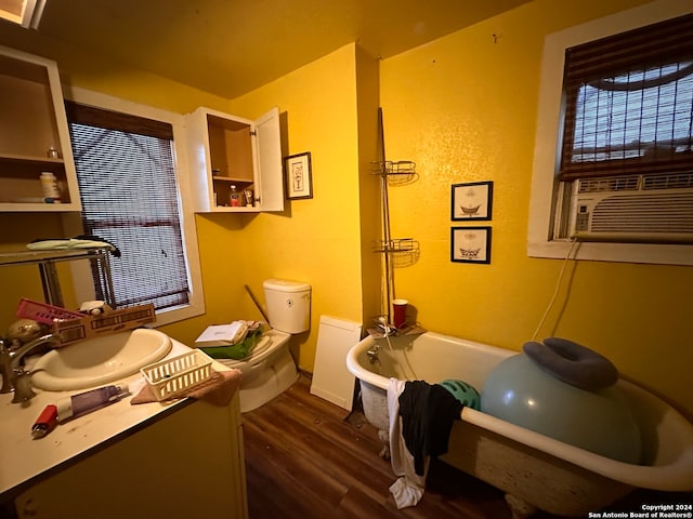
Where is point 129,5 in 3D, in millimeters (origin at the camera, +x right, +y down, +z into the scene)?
(-1080, -1263, 1366)

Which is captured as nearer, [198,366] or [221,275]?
[198,366]

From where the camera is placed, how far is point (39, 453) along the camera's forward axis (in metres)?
0.70

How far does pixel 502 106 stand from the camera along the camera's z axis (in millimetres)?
1573

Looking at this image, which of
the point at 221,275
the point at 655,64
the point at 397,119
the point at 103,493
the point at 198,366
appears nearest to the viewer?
the point at 103,493

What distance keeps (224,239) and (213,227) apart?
0.48 ft

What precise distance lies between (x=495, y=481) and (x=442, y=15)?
233 centimetres

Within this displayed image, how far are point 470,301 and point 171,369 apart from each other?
5.52 ft

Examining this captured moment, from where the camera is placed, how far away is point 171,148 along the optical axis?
2.12 metres

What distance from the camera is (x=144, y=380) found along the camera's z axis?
1.00 metres

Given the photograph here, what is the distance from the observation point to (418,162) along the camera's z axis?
189 cm

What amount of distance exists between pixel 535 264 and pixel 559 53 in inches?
43.0

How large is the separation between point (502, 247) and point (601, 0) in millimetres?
1232

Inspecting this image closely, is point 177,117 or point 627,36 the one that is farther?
point 177,117

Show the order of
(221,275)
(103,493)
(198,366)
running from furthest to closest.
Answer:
1. (221,275)
2. (198,366)
3. (103,493)

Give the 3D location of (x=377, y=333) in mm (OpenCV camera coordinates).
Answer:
(214, 515, 1908)

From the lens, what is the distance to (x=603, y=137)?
1.36 metres

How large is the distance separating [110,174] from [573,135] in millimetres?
2791

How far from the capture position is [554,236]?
1536 mm

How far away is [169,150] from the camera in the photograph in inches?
83.2

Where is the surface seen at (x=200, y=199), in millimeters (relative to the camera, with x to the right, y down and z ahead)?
(-1136, -469, 2143)

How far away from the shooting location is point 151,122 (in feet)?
6.52

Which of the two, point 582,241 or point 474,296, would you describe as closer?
point 582,241
